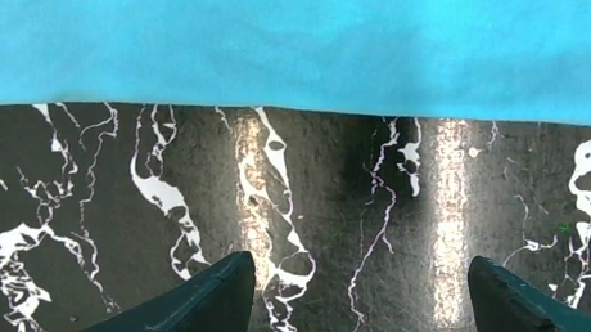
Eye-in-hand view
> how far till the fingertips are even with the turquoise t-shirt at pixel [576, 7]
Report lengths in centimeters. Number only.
13.7
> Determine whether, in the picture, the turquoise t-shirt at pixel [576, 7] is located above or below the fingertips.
above
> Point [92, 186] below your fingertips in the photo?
no
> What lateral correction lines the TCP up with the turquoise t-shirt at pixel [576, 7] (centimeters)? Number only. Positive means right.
9.7
